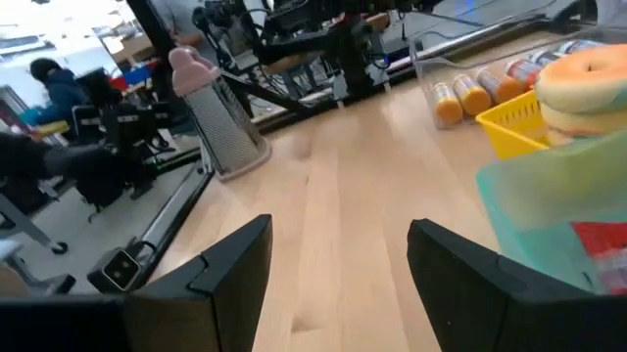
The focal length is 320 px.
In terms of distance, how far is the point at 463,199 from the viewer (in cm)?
31.2

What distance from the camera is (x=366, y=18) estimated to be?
0.65 metres

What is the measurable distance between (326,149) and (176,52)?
30.3 cm

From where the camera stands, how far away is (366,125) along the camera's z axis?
570 mm

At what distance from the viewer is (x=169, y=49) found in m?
0.69

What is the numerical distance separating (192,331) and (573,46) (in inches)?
22.13

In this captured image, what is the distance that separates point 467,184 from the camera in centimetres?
32.9

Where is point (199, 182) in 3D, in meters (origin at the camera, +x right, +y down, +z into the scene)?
(-0.235, 0.018, 0.663)

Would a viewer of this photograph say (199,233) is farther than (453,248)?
Yes

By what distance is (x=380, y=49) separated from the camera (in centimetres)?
71.2

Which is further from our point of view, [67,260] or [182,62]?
[67,260]

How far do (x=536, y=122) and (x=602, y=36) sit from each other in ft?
1.03

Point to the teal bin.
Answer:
(548, 196)

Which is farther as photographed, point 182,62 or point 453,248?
point 182,62

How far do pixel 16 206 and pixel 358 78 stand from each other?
147.81 inches

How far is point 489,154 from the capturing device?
1.167 ft

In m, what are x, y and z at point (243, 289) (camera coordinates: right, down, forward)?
(-0.016, 0.027, 0.074)

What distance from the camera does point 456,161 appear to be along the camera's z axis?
1.221ft
